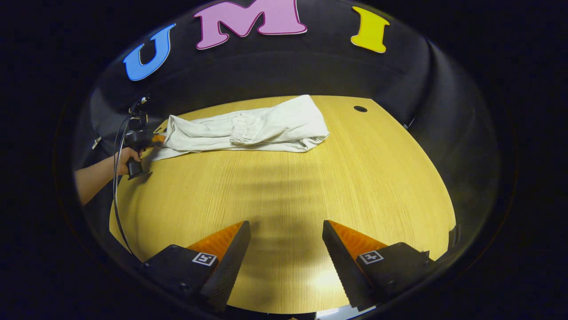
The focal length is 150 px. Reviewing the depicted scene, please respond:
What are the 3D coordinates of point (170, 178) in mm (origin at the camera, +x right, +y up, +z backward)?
(-319, -45, -302)

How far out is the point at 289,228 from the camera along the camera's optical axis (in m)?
0.219

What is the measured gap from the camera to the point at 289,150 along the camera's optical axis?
349 millimetres

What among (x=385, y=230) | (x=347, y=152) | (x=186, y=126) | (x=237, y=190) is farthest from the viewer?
(x=186, y=126)

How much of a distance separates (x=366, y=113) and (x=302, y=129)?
323 millimetres

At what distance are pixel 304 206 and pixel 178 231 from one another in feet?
0.902

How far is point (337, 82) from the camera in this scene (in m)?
0.481

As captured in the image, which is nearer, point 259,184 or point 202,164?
point 259,184

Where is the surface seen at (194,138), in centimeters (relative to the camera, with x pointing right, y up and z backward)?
(-29.2, 9.5, -38.9)

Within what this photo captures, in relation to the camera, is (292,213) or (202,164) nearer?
(292,213)

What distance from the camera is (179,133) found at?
1.290ft

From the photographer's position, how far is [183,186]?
11.13 inches

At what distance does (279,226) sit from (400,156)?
0.372 metres

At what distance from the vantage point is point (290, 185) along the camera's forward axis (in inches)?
10.98

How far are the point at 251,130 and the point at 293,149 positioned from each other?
116mm

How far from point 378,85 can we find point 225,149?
2.314ft

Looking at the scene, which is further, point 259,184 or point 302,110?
point 302,110

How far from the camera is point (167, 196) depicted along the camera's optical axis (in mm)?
262

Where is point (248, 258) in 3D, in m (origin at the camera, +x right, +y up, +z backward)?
(-0.059, -0.177, -0.179)

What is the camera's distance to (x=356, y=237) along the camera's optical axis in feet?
0.326

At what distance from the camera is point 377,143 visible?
34.1cm

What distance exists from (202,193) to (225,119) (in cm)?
30.4

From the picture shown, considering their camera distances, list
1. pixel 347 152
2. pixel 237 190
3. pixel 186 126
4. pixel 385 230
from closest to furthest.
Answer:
pixel 385 230 < pixel 237 190 < pixel 347 152 < pixel 186 126
